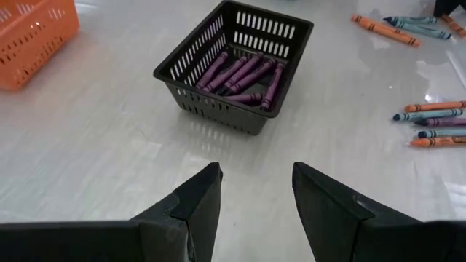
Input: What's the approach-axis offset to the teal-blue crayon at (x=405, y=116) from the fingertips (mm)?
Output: Close to 155 millimeters.
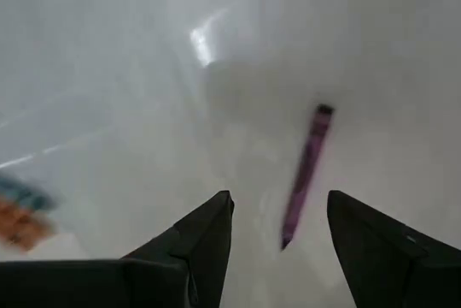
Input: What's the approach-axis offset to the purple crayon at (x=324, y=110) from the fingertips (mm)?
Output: Close to 39 millimeters.
